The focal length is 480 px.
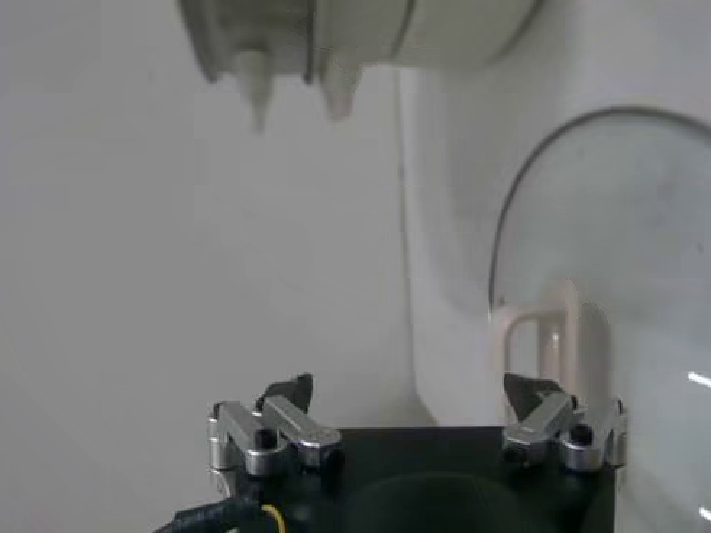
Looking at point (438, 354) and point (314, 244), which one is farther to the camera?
point (314, 244)

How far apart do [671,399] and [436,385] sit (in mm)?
386

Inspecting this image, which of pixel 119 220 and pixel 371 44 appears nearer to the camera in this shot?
pixel 371 44

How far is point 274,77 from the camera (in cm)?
32.1

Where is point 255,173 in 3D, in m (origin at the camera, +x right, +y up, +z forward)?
(-0.132, 0.124, 0.642)

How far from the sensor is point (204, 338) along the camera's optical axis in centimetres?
66.2

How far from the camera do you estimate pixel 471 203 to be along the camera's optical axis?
0.439 m

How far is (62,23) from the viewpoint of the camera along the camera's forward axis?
1.913 ft

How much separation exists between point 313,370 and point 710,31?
1.968ft

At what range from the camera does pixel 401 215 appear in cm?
67.8

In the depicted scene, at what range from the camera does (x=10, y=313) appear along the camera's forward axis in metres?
0.621

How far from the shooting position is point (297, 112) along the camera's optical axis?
2.097 ft

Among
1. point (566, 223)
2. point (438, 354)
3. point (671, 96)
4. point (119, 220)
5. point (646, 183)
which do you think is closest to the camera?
point (671, 96)

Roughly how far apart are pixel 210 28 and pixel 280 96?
37.1 cm

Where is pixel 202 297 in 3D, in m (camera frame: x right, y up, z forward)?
(-0.206, -0.042, 0.654)

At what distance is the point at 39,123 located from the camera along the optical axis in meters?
0.596

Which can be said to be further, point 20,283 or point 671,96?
point 20,283

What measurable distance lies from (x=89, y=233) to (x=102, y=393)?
0.699 ft

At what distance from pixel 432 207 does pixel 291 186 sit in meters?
0.205

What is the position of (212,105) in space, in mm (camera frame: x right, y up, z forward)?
(-183, 207, 622)

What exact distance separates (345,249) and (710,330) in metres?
0.509

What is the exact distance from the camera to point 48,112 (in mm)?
595

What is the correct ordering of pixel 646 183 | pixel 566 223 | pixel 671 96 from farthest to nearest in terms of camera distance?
1. pixel 566 223
2. pixel 646 183
3. pixel 671 96
